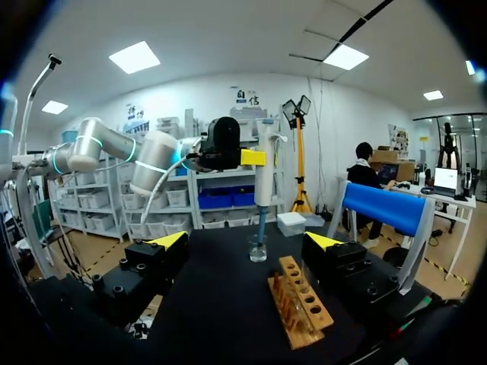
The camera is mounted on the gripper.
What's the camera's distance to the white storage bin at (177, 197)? 195.5 centimeters
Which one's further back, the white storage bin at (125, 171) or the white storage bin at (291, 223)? the white storage bin at (125, 171)
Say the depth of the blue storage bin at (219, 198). 190.8 centimeters
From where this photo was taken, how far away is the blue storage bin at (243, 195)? 191.4 centimeters
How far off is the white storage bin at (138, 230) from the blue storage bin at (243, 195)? 161.9 centimeters
